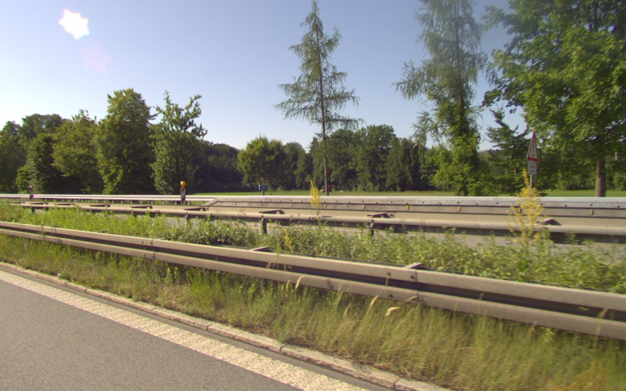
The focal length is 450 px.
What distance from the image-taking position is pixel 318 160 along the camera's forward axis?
24366 millimetres

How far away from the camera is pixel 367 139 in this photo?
81.9 ft

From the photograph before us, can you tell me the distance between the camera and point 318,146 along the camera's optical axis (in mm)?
24491

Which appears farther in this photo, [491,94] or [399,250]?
[491,94]

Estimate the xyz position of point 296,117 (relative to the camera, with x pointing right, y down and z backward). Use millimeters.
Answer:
(-902, -4105, -24543)

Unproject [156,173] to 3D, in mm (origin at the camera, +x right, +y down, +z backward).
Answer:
(-10999, -1511, -30949)

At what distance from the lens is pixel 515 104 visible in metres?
19.8

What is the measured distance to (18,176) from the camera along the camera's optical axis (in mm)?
64241

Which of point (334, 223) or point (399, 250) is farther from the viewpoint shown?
point (334, 223)

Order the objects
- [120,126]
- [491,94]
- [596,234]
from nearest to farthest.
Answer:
1. [596,234]
2. [491,94]
3. [120,126]

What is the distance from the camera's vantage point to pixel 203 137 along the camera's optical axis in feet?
107

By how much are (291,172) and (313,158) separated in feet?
18.9

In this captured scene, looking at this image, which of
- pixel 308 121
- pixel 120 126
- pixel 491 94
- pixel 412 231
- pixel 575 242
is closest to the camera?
pixel 575 242

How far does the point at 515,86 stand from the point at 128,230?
15.9 m

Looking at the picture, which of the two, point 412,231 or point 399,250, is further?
point 412,231

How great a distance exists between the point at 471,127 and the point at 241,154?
1387cm

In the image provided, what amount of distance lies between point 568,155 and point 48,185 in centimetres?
4713

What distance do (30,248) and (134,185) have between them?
2724cm

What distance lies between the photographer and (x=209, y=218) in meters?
7.54

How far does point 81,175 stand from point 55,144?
7.41 m

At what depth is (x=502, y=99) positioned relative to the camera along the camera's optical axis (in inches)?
798

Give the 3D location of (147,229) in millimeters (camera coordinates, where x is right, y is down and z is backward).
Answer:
(-3156, 635, -8390)

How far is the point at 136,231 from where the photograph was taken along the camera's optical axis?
26.6ft
